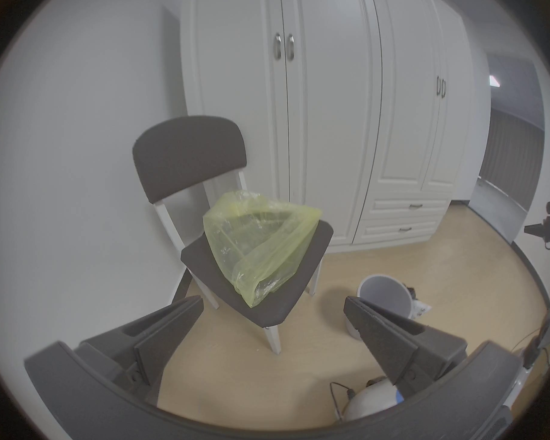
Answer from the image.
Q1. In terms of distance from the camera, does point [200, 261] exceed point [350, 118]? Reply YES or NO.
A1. NO

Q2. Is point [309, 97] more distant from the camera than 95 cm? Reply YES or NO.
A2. NO

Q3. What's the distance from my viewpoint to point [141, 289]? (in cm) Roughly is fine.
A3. 47 cm

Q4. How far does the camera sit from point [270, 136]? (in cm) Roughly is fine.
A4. 58 cm

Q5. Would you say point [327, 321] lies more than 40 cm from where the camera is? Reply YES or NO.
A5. YES

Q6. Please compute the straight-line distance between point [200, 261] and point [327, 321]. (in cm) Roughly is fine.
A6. 61 cm

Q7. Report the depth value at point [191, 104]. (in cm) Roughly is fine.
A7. 49 cm

